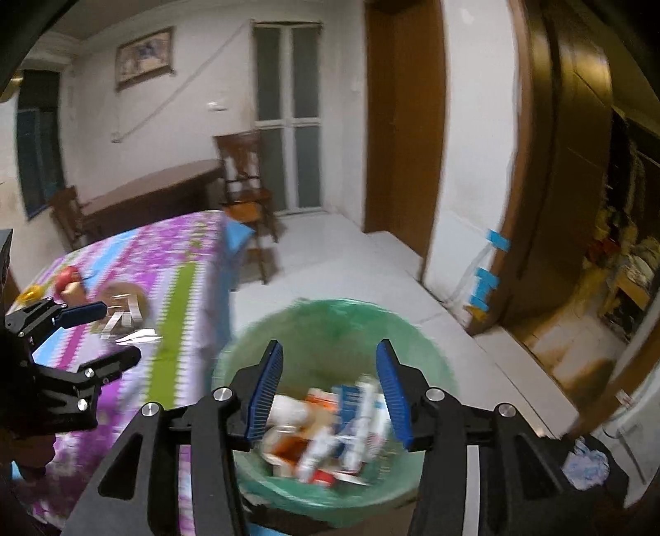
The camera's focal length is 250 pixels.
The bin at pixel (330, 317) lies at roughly 32.1 centimeters from the camera.
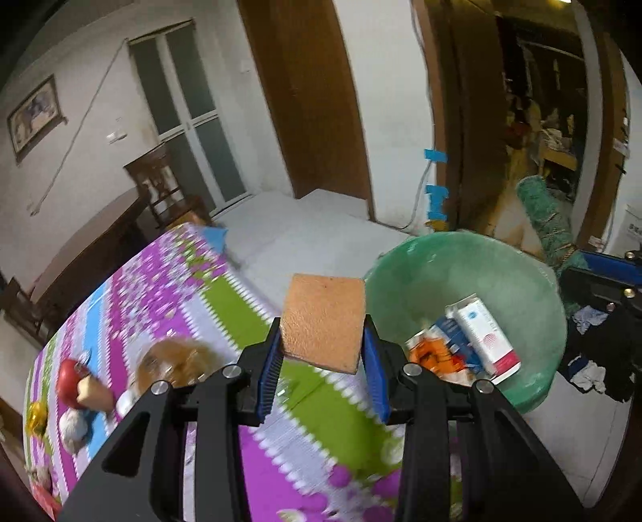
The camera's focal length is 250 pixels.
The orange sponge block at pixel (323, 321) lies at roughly 10.7 centimeters from the camera.
